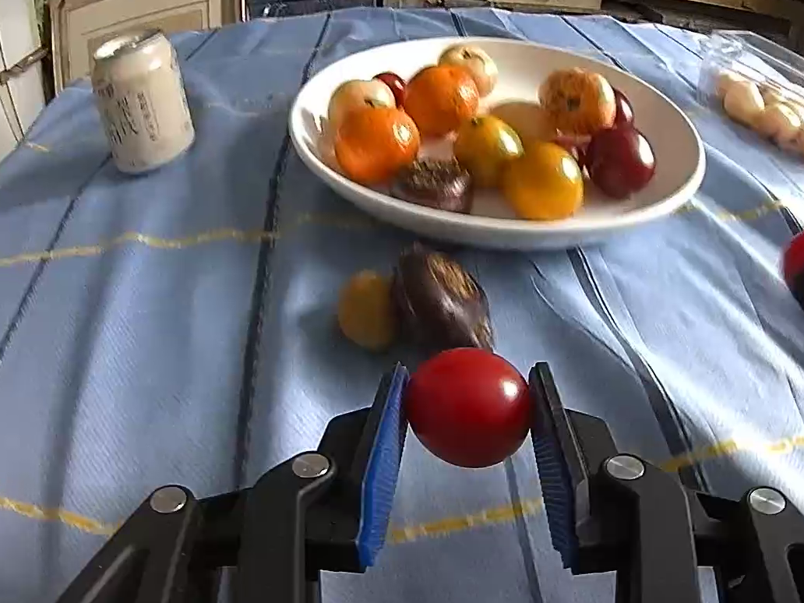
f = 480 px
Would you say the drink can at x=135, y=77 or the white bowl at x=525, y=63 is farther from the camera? the white bowl
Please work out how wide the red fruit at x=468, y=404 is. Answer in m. about 0.031 m
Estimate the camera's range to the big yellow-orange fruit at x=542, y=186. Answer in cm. about 22.6 cm
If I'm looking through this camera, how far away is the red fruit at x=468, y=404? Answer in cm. about 10.8 cm
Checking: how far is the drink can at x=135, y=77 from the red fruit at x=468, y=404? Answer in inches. about 11.3 in
